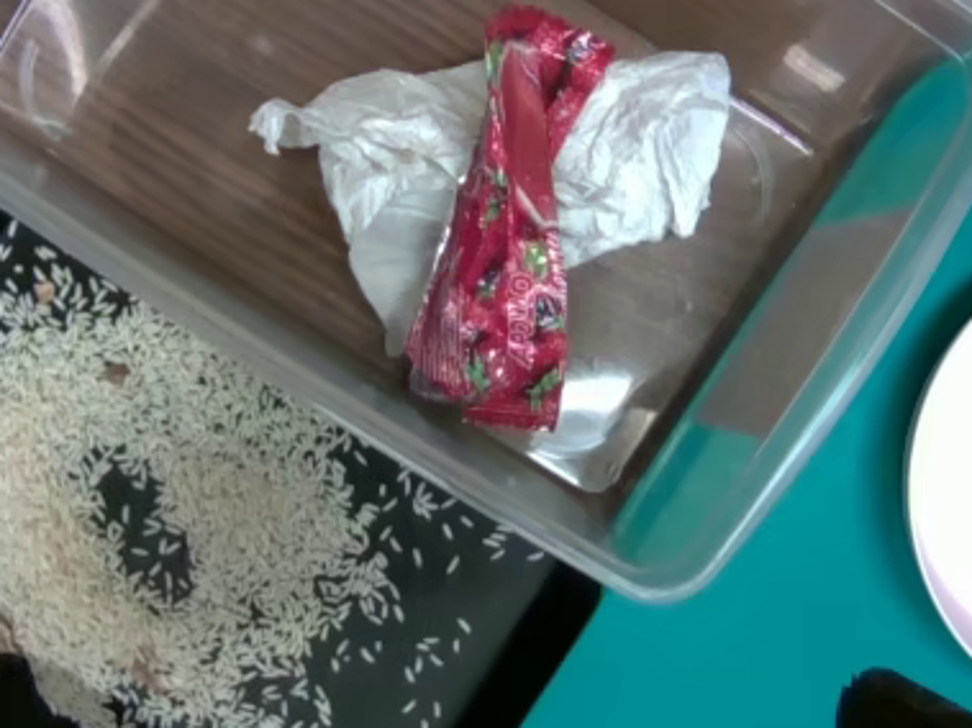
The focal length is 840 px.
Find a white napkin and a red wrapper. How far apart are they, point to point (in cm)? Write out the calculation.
White napkin: at (393, 124), depth ≈ 26.0 cm
Red wrapper: at (488, 329), depth ≈ 26.8 cm
Gap in the image plane ≈ 7.0 cm
Depth gap = 26.8 - 26.0 = 0.8 cm
Straight-line distance = √(gap in the image plane² + depth gap²) = √(7.0² + 0.8²) = 7.0 cm
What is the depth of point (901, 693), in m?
0.085
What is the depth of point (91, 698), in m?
0.323
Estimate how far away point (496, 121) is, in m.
0.254
